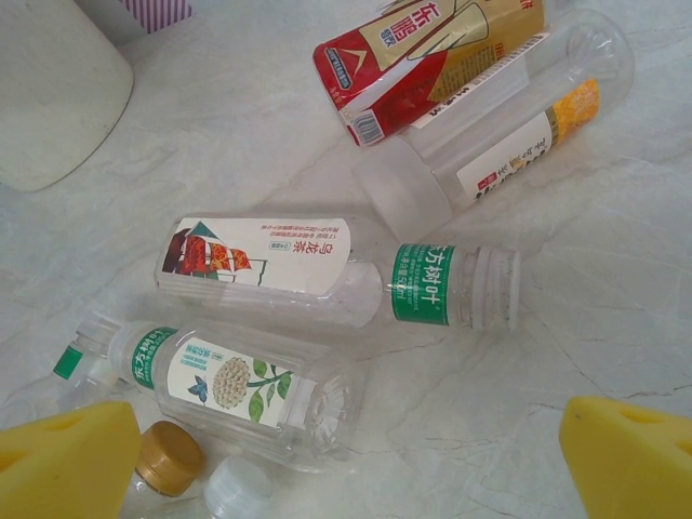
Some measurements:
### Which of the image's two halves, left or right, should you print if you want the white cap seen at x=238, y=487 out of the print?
right

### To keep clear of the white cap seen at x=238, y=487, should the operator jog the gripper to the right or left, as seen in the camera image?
right

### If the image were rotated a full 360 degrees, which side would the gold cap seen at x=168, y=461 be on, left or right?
left

